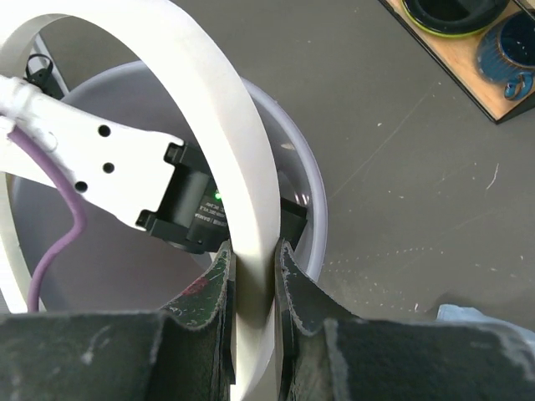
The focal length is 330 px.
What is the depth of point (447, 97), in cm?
48.2
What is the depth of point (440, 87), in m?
0.484
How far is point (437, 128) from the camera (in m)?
0.482
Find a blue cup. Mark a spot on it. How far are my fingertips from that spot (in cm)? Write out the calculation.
Where the fingertips would meet: pixel (259, 247), depth ≈ 14.9 cm
Blue cup: pixel (506, 50), depth ≈ 40.6 cm
Forward = object depth - fingertip depth = 40.6 - 14.9 = 25.7 cm
Right of the fingertips ≈ 30.3 cm
Down from the fingertips ≈ -21.2 cm
Straight-line distance = sqrt(forward^2 + right^2 + down^2) = sqrt(25.7^2 + 30.3^2 + (-21.2)^2) = 45.0 cm
